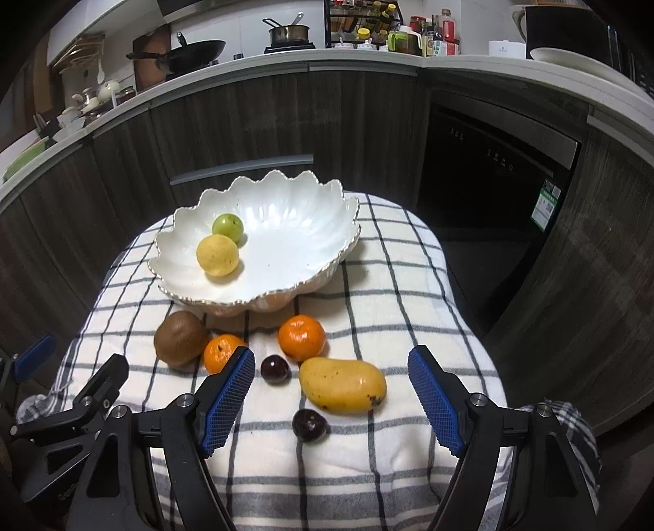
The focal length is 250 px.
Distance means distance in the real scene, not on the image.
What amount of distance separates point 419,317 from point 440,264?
0.332 ft

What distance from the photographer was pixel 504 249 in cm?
44.5

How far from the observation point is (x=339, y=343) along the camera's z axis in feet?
0.839

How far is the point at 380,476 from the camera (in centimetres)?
15.4

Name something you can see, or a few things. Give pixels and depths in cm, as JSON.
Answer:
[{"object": "dimpled lemon", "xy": [218, 255], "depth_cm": 28.4}, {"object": "smooth yellow mango", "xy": [342, 385], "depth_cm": 18.9}]

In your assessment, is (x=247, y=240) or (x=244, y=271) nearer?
(x=244, y=271)

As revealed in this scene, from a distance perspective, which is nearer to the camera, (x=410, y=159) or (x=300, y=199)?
(x=300, y=199)

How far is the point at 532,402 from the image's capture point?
33.2 cm

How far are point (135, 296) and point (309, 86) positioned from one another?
75.6 centimetres

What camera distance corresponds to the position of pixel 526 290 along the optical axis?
1.250ft

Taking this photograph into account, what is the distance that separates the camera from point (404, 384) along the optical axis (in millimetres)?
219

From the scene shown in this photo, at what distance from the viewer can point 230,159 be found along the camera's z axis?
789mm

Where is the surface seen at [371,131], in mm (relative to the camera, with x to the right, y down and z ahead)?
(138, -517, 750)

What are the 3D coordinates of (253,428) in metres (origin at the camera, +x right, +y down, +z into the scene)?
(-0.070, 0.131, 0.191)

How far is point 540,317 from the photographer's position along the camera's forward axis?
33.8 cm

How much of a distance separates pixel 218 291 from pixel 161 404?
159 mm

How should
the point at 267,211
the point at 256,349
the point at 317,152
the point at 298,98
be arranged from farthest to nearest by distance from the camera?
1. the point at 317,152
2. the point at 298,98
3. the point at 267,211
4. the point at 256,349

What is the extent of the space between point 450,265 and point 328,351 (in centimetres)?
62.0
